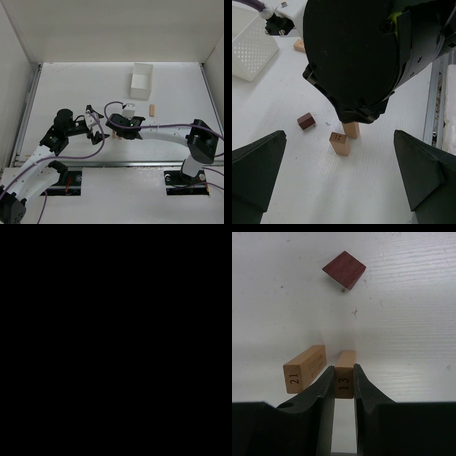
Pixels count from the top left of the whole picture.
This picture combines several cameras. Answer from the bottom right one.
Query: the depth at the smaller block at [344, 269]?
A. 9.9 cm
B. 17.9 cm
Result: B
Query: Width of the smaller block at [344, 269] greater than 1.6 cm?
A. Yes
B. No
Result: A
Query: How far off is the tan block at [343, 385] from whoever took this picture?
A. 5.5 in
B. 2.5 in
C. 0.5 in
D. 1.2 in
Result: A
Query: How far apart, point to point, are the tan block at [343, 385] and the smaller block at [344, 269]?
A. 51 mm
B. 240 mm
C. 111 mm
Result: C
